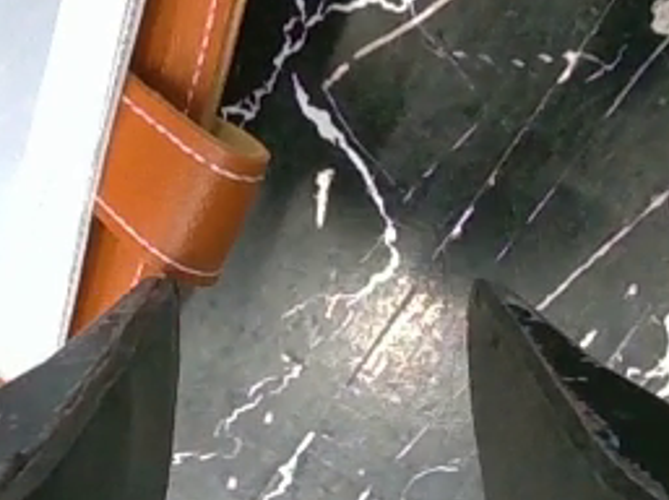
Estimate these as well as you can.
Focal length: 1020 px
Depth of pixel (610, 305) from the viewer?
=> 7 inches
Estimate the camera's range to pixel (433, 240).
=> 7 inches
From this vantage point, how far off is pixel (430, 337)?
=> 7 inches
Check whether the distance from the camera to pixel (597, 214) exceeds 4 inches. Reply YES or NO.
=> YES
